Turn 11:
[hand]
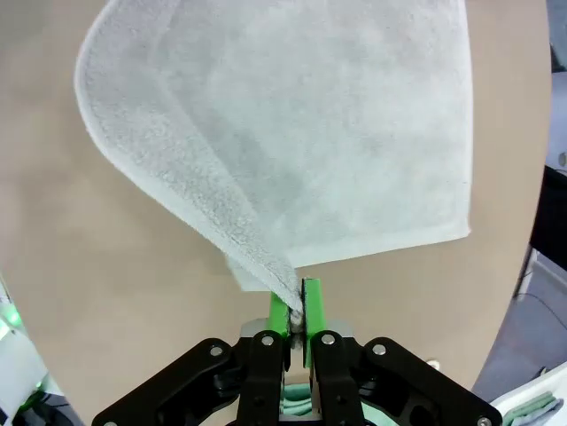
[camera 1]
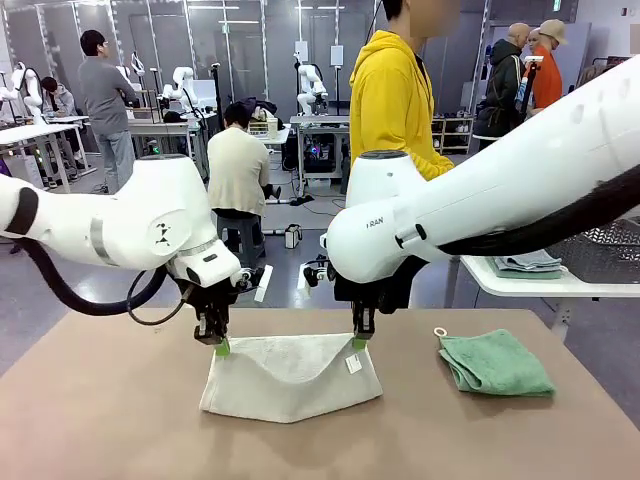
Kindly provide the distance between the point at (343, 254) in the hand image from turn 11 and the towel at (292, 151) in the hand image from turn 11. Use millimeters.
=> 100
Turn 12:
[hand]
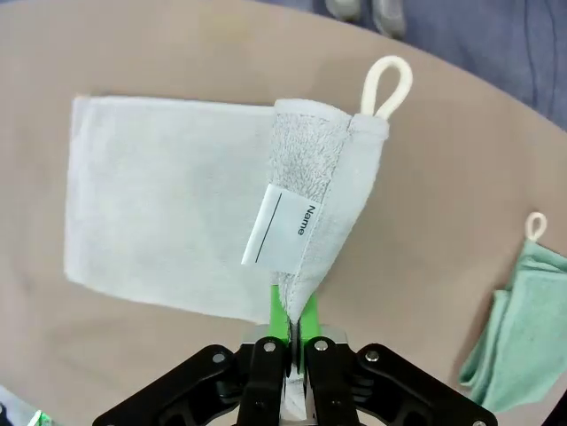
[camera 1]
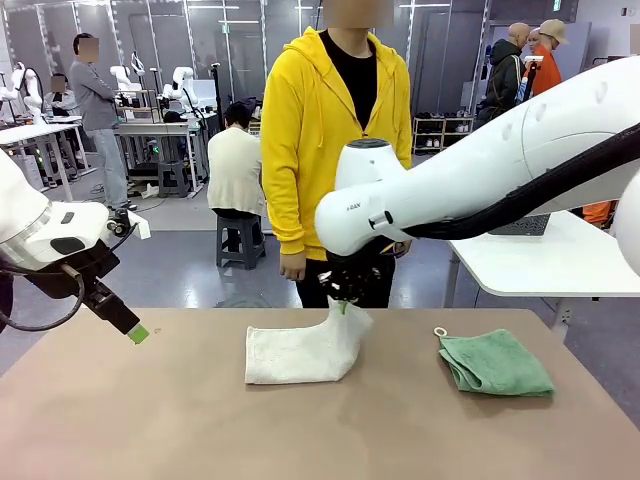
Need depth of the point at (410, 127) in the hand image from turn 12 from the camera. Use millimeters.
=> 248
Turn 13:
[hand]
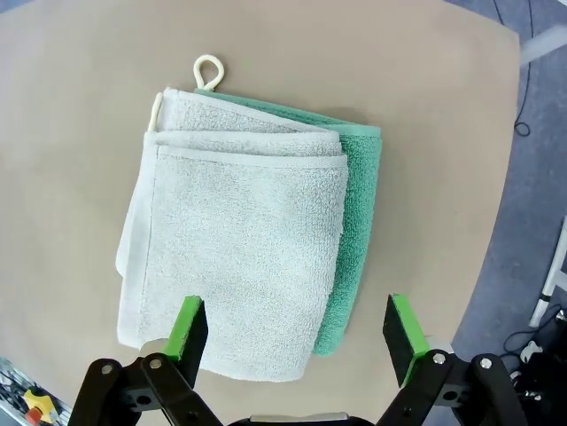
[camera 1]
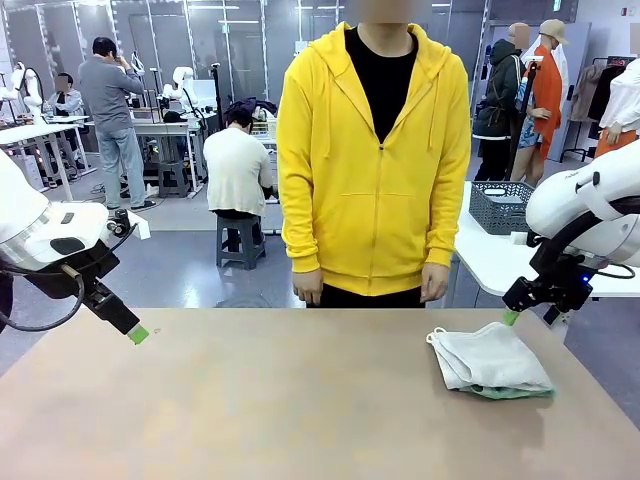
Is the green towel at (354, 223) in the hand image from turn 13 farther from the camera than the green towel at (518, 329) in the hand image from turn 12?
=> No
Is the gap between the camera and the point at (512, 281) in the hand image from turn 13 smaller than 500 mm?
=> No
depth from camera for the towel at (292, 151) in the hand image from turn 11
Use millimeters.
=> 239
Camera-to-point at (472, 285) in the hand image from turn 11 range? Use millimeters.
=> 307
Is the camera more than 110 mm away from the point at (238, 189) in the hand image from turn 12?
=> Yes
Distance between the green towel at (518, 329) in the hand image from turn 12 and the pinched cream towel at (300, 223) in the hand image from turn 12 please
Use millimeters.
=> 306
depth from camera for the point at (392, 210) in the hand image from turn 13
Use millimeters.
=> 255
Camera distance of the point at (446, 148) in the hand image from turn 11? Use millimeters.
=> 249
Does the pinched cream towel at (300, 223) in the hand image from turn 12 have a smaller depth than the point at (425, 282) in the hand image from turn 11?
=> Yes
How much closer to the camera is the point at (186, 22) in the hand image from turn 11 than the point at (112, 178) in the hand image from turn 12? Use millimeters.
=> 65
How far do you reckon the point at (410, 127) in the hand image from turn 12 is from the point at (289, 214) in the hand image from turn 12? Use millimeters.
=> 176
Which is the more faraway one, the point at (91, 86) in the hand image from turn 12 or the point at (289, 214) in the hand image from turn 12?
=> point at (91, 86) in the hand image from turn 12
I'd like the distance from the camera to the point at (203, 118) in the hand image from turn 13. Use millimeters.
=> 236
